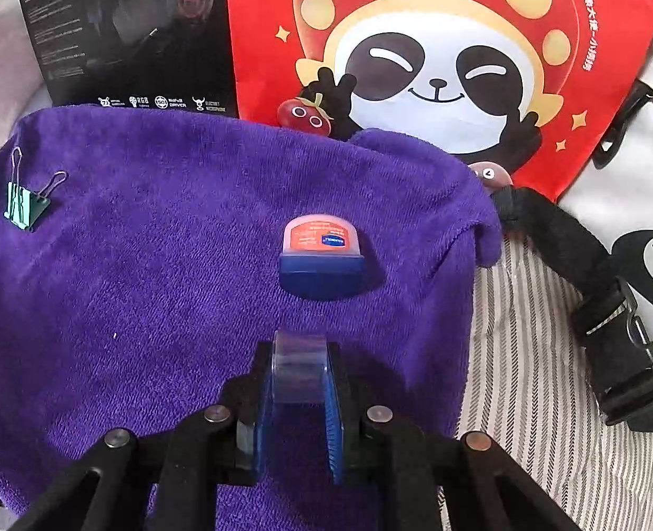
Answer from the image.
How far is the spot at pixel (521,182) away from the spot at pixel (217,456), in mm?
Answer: 212
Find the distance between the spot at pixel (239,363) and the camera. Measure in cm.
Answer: 12.2
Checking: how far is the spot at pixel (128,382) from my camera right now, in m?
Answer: 0.110
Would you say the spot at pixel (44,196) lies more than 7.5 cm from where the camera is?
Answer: yep
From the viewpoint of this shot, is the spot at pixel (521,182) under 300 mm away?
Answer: yep
